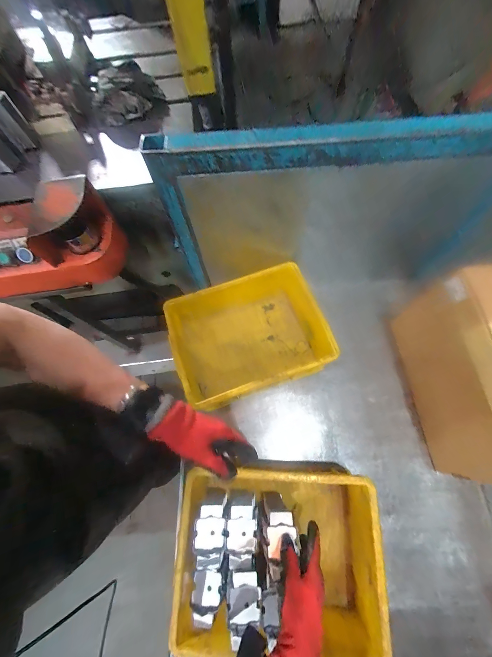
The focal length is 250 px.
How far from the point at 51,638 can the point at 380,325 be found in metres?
1.42

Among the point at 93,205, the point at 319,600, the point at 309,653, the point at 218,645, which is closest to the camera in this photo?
the point at 309,653

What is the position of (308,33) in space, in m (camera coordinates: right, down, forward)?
(0.366, -1.722, 1.541)

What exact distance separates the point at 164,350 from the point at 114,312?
30.2 centimetres

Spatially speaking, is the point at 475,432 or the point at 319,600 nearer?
the point at 319,600

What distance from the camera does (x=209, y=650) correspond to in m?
0.37

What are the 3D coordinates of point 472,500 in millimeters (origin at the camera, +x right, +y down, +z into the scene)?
(482, 367, 522)

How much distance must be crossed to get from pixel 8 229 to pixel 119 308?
712 millimetres

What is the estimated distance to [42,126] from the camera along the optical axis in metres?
0.58

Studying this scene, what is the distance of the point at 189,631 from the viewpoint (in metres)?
0.39

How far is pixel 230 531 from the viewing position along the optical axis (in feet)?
1.44

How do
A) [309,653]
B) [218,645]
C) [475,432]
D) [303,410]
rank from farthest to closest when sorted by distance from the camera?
[303,410] → [475,432] → [218,645] → [309,653]

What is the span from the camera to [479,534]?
50.3 centimetres

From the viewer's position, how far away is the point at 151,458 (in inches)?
21.53

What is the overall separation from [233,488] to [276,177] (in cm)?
62.7

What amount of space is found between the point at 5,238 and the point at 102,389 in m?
0.43

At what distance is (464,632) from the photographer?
445mm

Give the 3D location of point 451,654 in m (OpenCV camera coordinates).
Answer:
(0.377, 0.598, 0.440)

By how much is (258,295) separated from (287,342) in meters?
0.15

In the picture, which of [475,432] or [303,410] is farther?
[303,410]

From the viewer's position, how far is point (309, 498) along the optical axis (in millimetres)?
537

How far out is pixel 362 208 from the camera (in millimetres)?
516

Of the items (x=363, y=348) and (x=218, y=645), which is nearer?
(x=218, y=645)
